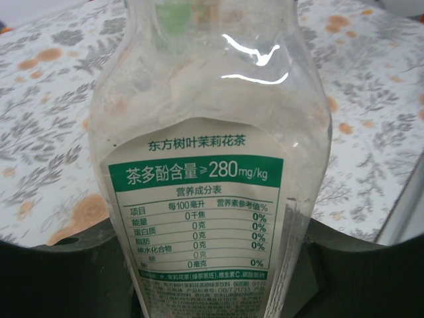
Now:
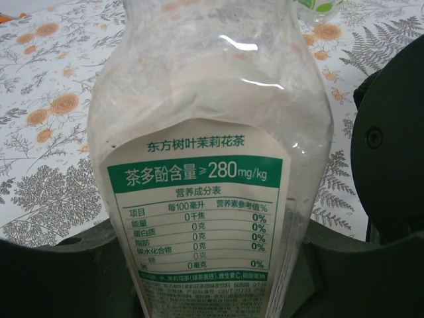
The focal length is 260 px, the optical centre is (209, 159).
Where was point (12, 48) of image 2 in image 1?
out of view
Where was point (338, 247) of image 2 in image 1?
on the gripper
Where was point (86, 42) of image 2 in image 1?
out of view
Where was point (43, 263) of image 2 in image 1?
on the gripper
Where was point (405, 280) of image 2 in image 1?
on the gripper
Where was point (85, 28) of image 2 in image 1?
out of view
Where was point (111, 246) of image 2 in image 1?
on the gripper
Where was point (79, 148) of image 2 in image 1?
out of view
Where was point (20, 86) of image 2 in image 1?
out of view
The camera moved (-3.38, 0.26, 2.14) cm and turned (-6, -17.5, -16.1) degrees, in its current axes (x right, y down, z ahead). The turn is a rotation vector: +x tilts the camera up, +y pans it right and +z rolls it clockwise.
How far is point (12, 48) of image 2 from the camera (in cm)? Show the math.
Same point in image 1: out of view, so can't triangulate
Depth by eye ≈ 44.8 cm
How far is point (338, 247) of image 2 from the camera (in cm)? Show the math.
Same point in image 1: it moves with the camera, so can't triangulate
Depth by eye ≈ 6.6 cm
